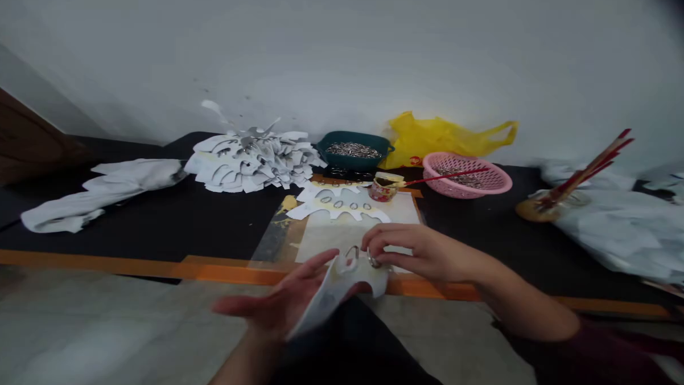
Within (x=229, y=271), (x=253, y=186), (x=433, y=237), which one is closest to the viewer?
(x=433, y=237)

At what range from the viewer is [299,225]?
38.4cm

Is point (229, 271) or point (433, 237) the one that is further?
point (229, 271)

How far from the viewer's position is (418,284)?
0.307m

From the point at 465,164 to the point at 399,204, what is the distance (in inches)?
13.15

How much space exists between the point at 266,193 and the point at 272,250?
3.516 ft

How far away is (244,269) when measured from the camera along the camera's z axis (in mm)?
297

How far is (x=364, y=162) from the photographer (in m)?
0.536

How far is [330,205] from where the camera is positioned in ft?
1.426

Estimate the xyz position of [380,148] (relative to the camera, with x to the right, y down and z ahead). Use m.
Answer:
(0.136, -0.205, 0.625)

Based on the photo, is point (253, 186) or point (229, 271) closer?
point (229, 271)

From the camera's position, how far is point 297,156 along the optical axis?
1.527 feet

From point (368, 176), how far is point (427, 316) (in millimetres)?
1048

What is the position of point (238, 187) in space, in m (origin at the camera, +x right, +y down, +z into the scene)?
(-0.259, -0.018, 0.443)

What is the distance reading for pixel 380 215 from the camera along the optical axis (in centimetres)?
42.4

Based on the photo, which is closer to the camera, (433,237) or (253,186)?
(433,237)

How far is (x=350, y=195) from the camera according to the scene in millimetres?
476

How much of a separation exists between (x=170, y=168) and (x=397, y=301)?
49.44 inches

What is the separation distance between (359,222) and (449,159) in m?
0.446

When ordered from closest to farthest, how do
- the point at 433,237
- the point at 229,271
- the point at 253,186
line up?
1. the point at 433,237
2. the point at 229,271
3. the point at 253,186

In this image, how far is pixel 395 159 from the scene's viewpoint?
1.882 ft

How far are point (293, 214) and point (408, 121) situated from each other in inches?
18.93

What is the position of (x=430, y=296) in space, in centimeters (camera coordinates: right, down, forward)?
(14.9, 23.4, 29.5)
